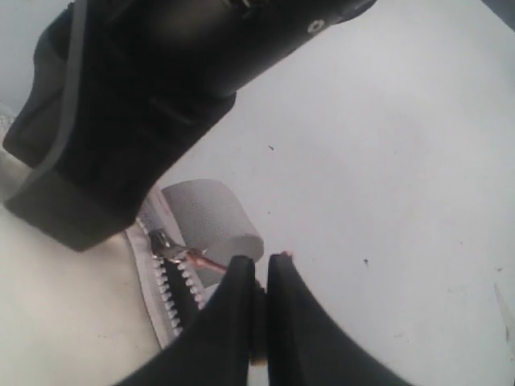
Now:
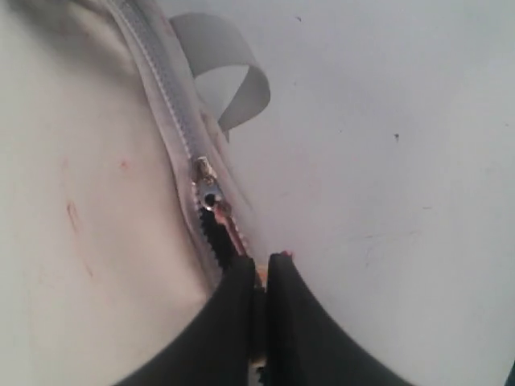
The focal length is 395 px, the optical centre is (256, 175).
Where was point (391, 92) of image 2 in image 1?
[358, 219]
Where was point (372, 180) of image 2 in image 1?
[346, 310]
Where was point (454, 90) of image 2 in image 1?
[413, 215]
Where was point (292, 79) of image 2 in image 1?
[266, 211]
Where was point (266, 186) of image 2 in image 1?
hidden
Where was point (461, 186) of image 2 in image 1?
[428, 310]
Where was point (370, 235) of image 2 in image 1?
hidden
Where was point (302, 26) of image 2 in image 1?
[274, 159]
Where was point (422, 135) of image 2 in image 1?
[390, 260]
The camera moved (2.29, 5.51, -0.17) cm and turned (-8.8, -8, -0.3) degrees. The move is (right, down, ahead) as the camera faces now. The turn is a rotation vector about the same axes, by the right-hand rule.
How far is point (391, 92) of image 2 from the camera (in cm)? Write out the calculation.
In image 1: (358, 219)
Lens distortion: small
Corrected for the turn = (358, 219) rotated by (8.8, 8, 0.3) degrees = (419, 159)
Disparity in y = 159 - 92 = 67 px
Pixels from centre = 159 - 175 = -16 px
Depth = (focal length · move down - pixels from centre · move ahead) / disparity = (395 · 5.51 - (-16) · (-0.17)) / 67 = (2176.45 - 2.72) / 67 = 2173.73 / 67 = 32.4 cm
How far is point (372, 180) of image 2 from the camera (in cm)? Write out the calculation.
In image 1: (346, 310)
Lens distortion: small
Corrected for the turn = (346, 310) rotated by (8.8, 8, 0.3) degrees = (401, 250)
Disparity in y = 250 - 180 = 70 px
Pixels from centre = 250 - 175 = 75 px
Depth = (focal length · move down - pixels from centre · move ahead) / disparity = (395 · 5.51 - 75 · (-0.17)) / 70 = (2176.45 - (-12.75)) / 70 = 2189.2 / 70 = 31.3 cm
